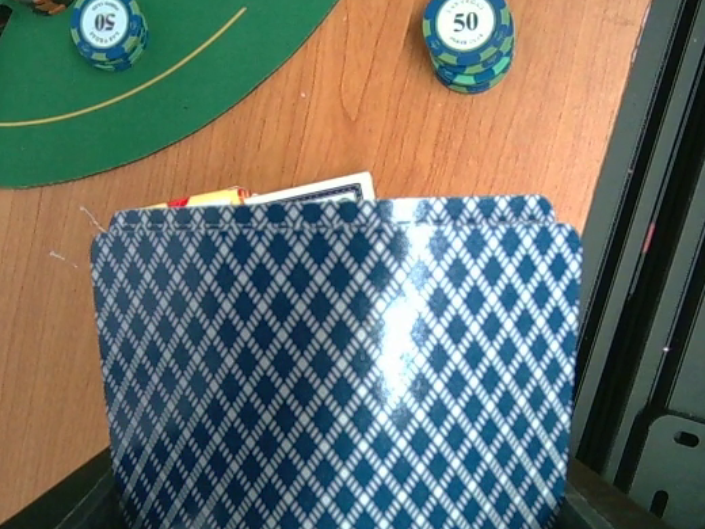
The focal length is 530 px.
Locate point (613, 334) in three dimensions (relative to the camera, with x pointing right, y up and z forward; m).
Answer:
(0.134, -0.036, 0.277)

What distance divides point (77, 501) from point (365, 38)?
0.854ft

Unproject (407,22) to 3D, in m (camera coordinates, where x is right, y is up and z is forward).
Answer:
(0.028, 0.123, 0.271)

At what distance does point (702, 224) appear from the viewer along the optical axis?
0.863 feet

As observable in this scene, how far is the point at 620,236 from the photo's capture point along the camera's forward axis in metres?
0.277

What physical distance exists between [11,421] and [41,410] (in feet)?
0.071

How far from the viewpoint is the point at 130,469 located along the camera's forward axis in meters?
0.068

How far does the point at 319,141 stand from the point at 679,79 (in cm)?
18.5

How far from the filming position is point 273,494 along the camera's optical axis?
6.5 cm

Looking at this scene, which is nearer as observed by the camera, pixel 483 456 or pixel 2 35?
pixel 483 456

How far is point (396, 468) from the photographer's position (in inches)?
2.36

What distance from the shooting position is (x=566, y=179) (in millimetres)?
265

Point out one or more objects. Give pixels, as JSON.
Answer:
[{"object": "card box", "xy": [311, 194]}]

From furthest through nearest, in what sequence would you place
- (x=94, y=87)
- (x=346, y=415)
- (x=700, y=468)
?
(x=94, y=87) → (x=700, y=468) → (x=346, y=415)

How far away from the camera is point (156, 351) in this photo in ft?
0.214

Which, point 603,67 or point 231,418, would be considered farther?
point 603,67

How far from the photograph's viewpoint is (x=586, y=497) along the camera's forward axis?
0.065 metres
